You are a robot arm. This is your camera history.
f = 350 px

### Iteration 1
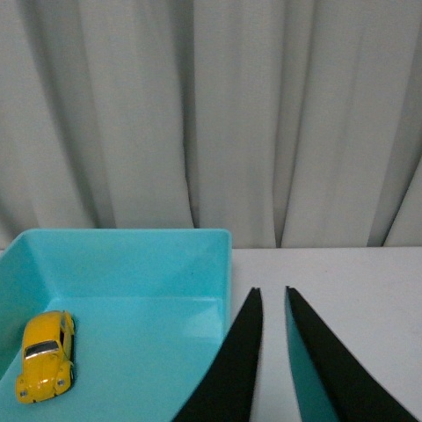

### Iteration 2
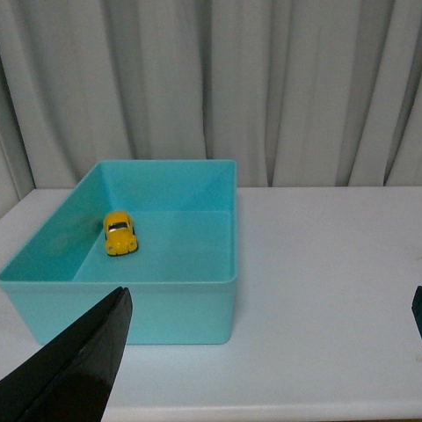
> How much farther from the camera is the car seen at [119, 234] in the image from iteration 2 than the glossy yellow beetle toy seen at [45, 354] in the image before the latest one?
18.3 cm
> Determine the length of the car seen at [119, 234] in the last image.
6.8 cm
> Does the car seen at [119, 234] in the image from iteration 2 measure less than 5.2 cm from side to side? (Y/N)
Y
